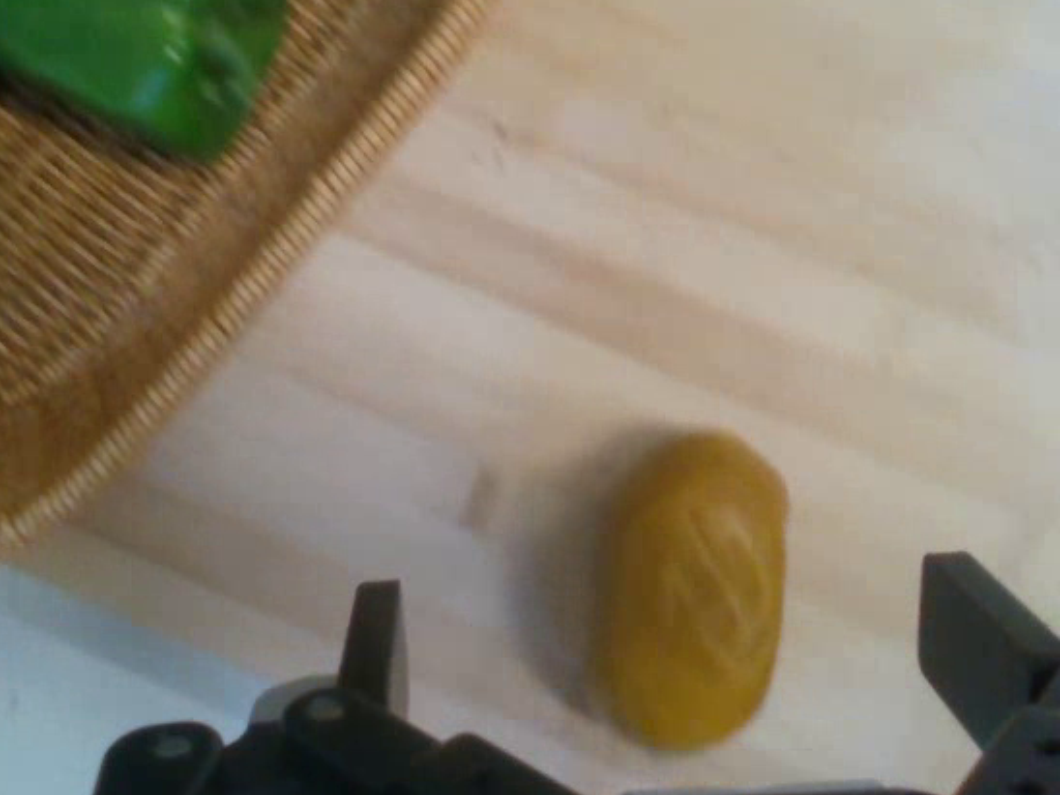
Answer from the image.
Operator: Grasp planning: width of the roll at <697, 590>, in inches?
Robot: 1.9 in
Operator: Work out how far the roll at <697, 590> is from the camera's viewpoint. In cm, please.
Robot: 30.1 cm
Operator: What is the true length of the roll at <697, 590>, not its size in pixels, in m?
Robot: 0.086 m
